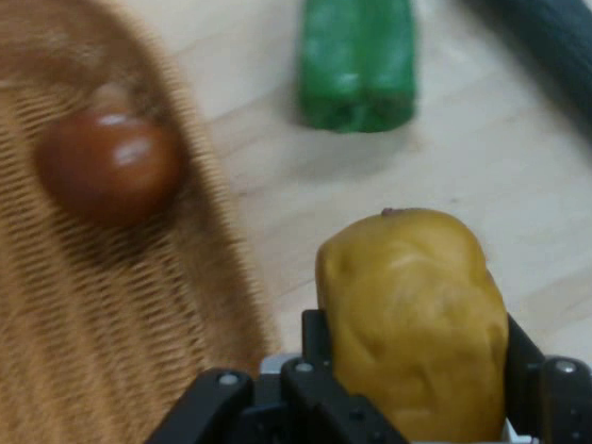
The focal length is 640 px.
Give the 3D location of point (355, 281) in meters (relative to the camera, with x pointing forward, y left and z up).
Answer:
(0.160, -0.015, -0.015)

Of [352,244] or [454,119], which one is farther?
[454,119]

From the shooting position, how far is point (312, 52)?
1.025 feet

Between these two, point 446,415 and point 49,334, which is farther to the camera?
point 49,334

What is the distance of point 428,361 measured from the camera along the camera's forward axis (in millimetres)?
147

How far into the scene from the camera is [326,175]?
0.367 m

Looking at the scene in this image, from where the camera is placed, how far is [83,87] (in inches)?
14.99

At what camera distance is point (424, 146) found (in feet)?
1.196

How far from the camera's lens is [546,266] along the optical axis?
1.150ft

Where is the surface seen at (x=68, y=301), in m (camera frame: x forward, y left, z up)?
(0.365, 0.128, -0.045)

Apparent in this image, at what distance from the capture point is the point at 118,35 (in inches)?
13.33

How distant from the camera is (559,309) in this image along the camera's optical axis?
13.67 inches

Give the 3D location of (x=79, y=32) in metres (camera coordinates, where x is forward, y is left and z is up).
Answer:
(0.357, 0.119, 0.104)

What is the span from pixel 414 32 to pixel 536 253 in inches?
5.36

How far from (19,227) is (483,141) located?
0.881ft

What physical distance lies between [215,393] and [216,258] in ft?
0.751

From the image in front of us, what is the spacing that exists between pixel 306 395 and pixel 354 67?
22.2cm

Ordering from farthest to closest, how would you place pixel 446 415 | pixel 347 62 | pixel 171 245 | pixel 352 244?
pixel 171 245 > pixel 347 62 > pixel 352 244 > pixel 446 415

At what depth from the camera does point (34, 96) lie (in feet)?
1.263

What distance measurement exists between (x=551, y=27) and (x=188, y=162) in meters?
0.198

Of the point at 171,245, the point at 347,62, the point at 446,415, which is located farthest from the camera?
the point at 171,245

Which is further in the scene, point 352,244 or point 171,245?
point 171,245

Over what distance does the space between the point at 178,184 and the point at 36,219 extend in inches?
3.82
